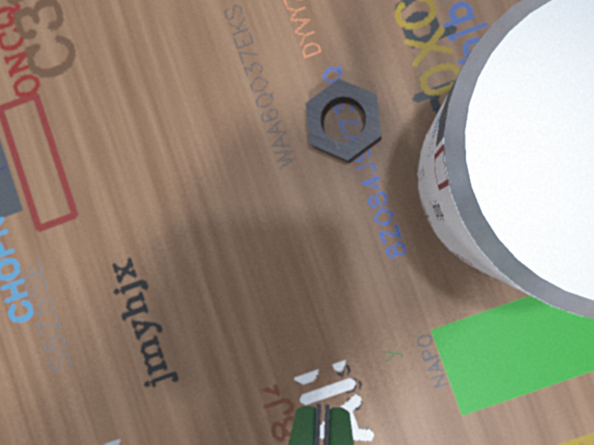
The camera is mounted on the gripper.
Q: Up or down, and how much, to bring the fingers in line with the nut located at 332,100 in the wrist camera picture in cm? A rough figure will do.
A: Up 3 cm
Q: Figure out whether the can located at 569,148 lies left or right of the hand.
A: Right
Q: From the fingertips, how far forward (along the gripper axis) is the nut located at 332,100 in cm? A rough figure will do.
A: 12 cm
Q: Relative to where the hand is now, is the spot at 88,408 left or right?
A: Left
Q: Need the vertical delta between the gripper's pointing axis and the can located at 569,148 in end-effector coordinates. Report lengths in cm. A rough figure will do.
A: Up 6 cm
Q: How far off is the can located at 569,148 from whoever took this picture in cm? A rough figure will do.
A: 13 cm
